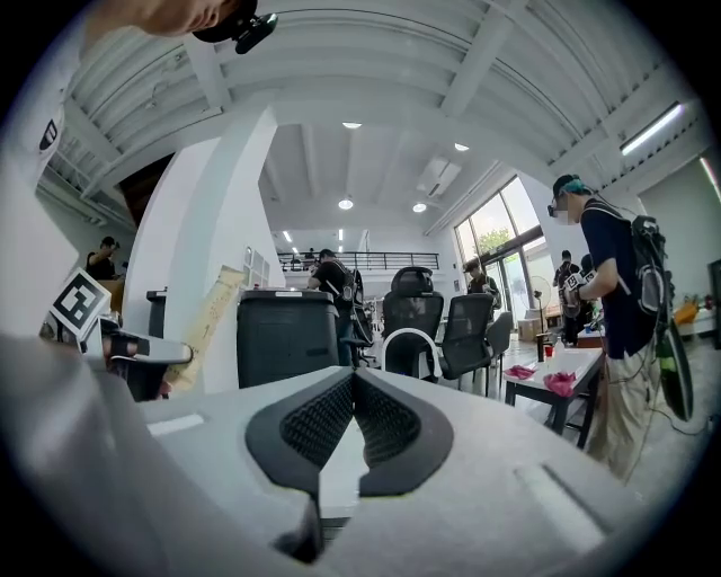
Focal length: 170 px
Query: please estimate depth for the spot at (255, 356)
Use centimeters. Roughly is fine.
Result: Around 73 cm
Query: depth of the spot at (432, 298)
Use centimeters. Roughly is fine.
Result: Around 98 cm
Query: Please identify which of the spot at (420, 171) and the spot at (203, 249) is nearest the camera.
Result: The spot at (203, 249)
